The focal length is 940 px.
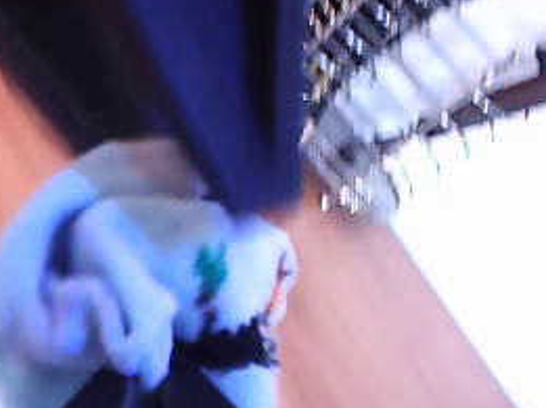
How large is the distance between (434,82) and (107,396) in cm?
55.6

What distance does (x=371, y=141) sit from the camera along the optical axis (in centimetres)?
65.3

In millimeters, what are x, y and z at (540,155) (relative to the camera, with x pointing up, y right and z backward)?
(32, 172, -651)

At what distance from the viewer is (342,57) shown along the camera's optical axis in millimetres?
634

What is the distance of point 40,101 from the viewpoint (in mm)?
127

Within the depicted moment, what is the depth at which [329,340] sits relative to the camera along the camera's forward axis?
1.842 feet

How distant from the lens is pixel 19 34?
0.12m

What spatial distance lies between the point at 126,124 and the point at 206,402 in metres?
0.04

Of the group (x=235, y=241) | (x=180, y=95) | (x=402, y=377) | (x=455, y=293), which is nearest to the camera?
(x=180, y=95)

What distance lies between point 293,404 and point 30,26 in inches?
15.76

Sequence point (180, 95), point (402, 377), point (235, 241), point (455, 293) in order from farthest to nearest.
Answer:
1. point (455, 293)
2. point (402, 377)
3. point (235, 241)
4. point (180, 95)

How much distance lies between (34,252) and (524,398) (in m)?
0.61

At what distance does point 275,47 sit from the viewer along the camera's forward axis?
10.9cm

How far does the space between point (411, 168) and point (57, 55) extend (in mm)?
549

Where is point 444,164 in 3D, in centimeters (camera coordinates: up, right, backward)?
(2.7, 11.4, -66.0)

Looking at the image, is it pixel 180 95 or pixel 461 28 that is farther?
pixel 461 28

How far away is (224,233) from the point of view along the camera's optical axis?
0.13 meters

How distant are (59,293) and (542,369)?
0.60 meters

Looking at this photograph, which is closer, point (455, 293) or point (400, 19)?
point (400, 19)

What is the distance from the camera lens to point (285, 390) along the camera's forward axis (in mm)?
504

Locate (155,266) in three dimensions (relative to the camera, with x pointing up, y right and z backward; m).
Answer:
(-0.008, -0.016, -0.126)

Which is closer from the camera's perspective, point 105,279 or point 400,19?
point 105,279

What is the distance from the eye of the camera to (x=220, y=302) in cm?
12.8
